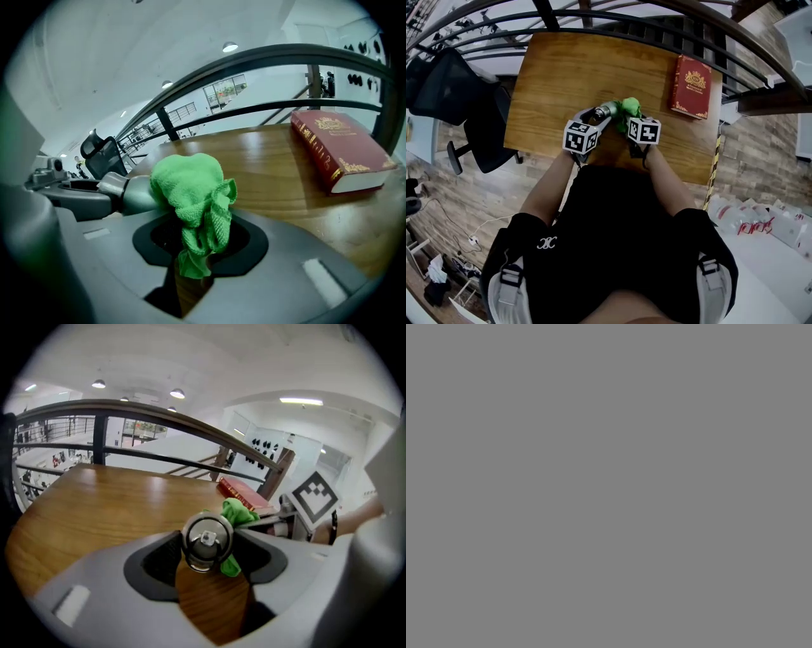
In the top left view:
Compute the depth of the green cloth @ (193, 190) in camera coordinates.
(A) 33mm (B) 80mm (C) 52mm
B
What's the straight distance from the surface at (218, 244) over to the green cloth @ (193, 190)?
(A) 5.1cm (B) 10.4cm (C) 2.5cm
A
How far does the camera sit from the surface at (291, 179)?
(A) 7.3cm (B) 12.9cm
B
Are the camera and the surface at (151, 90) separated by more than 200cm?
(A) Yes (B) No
A
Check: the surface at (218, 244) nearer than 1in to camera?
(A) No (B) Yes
A
